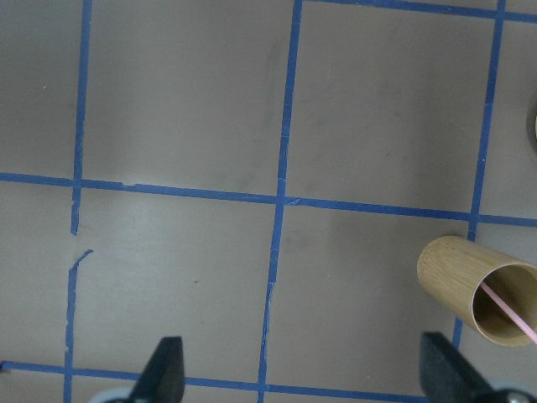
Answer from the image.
Prompt: If we only count the gripper's forward direction, how far is the tan wooden cup near column 454, row 264 from the fingertips?
Response: 24.1 cm

Prompt: Does the end effector need a leftward or rightward shift to align with the tan wooden cup near column 454, row 264?
Response: right

